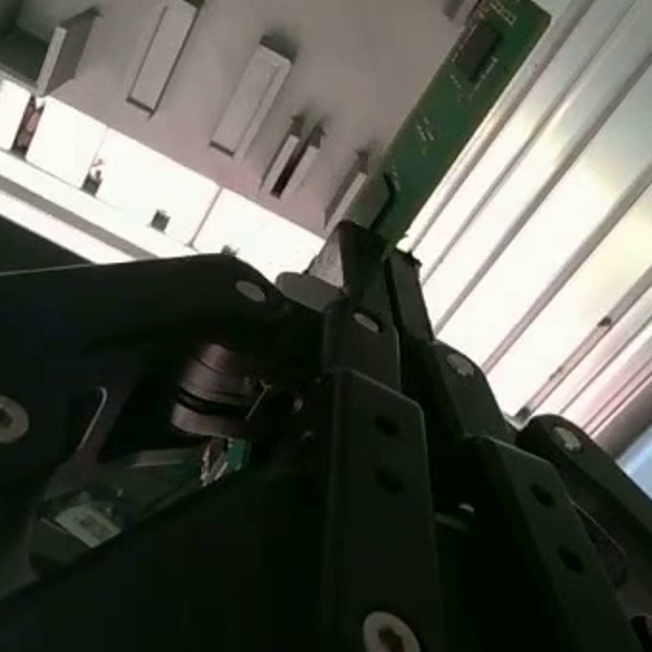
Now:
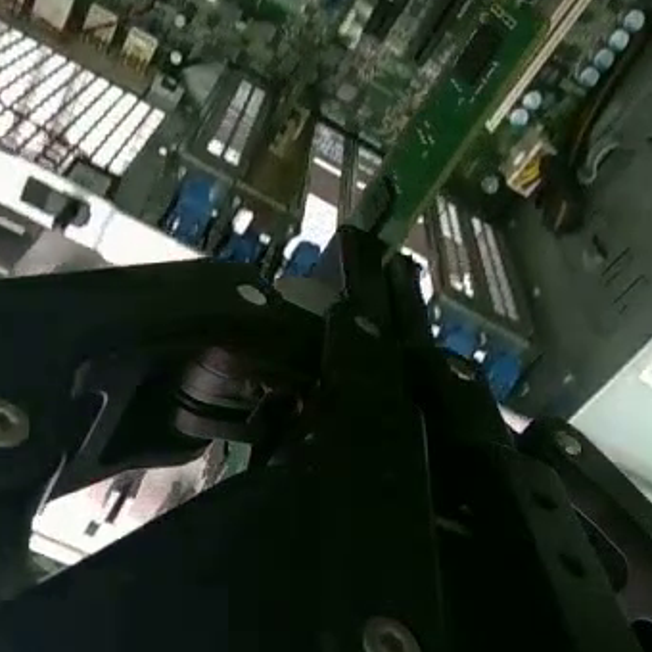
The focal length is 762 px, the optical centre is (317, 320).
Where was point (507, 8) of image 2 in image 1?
moved
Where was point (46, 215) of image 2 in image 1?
out of view
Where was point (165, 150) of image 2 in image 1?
out of view
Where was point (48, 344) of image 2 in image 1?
on the gripper
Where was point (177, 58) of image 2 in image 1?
out of view
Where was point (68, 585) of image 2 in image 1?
on the gripper
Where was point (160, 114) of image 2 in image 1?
out of view
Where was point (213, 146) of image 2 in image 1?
out of view
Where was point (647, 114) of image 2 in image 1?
out of view
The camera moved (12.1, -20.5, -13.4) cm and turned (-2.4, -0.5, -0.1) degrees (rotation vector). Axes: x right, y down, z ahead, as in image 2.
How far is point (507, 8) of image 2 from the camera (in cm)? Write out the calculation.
Same point in image 1: it moved, so can't triangulate
Depth ≈ 15.5 cm
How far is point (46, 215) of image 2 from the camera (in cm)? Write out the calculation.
Same point in image 1: out of view, so can't triangulate
Depth ≈ 21.7 cm
